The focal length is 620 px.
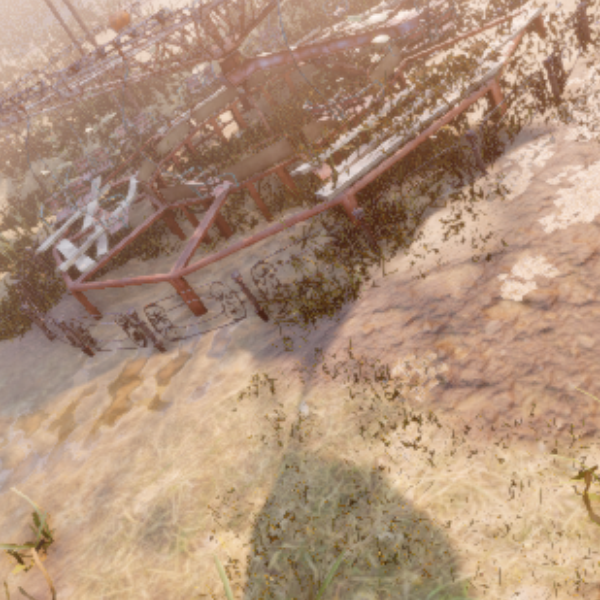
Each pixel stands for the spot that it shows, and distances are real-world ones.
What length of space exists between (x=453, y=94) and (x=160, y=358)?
647cm

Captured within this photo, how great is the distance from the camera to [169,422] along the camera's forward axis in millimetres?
8600

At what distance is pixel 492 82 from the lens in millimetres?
10100

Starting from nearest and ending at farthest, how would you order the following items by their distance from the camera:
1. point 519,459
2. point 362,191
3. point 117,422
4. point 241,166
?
point 519,459 → point 117,422 → point 362,191 → point 241,166

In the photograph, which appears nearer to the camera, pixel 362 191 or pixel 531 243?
pixel 531 243

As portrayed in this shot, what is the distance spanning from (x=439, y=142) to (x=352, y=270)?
3567 mm

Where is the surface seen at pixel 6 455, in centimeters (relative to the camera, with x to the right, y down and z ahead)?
(-479, 254, 1016)

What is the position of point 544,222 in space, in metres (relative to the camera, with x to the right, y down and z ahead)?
(3.03, -0.96, 7.68)

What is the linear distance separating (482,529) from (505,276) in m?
3.14

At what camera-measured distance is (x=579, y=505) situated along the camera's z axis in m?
5.12

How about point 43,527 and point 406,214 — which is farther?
point 406,214

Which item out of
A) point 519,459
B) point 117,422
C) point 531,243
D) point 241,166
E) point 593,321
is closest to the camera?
point 519,459

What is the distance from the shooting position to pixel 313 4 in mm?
23573

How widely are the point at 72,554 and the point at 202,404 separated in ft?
7.89

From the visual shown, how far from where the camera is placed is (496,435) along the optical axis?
19.2 feet

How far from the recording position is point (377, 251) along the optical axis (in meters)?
9.08

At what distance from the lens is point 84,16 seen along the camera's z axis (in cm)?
4338

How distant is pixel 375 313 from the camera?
7946mm

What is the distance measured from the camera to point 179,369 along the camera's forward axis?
31.9 feet

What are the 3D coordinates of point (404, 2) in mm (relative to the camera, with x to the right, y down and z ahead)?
(2892, -8162, 17138)

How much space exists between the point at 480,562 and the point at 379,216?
520cm

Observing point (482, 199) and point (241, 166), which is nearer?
point (482, 199)

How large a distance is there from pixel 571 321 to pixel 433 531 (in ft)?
8.49
